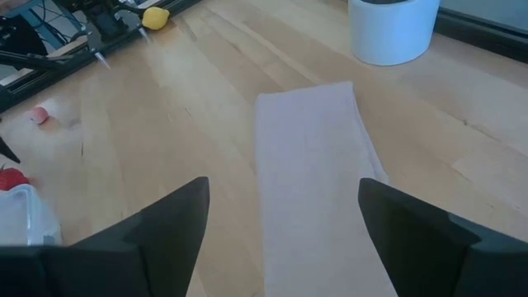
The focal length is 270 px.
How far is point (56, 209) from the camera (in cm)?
33.5
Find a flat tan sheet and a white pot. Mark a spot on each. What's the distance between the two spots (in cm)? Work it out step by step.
Flat tan sheet: pixel (309, 165), depth ≈ 26.0 cm
White pot: pixel (392, 29), depth ≈ 28.6 cm
Offset across the image ≈ 17.1 cm
Depth offset = 28.6 − 26.0 = 2.6 cm
Distance = √(offset across the image² + depth offset²) = √(17.1² + 2.6²) = 17.3 cm
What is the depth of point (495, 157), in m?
0.221
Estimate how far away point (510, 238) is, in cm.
6.2
